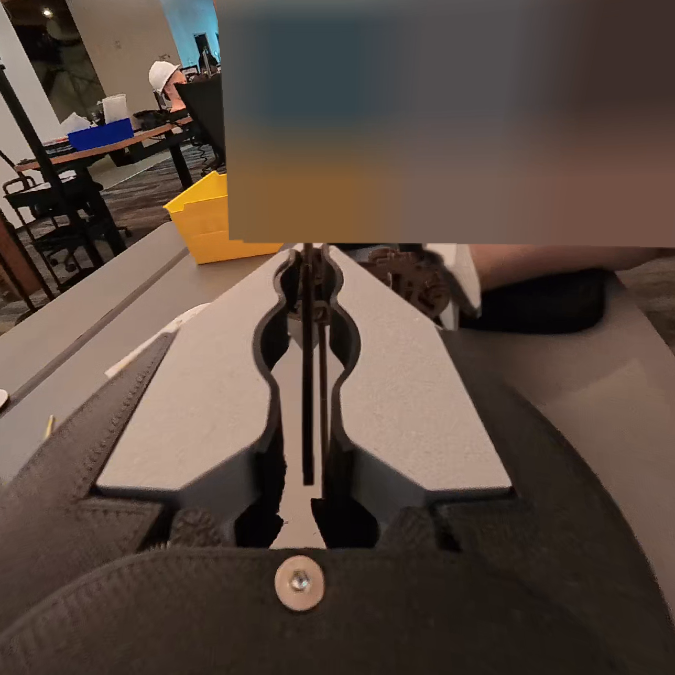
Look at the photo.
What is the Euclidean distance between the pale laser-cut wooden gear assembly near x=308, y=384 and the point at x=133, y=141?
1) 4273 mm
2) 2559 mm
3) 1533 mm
2
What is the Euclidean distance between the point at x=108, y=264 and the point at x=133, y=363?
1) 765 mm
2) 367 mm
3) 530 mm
1
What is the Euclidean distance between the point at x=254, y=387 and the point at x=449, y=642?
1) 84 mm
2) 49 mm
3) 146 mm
2
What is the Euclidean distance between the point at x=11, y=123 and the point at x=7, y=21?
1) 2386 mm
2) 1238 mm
2
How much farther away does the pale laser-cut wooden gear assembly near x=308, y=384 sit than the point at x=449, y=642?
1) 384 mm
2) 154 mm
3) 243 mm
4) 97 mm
4
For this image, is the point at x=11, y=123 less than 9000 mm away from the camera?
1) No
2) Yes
2
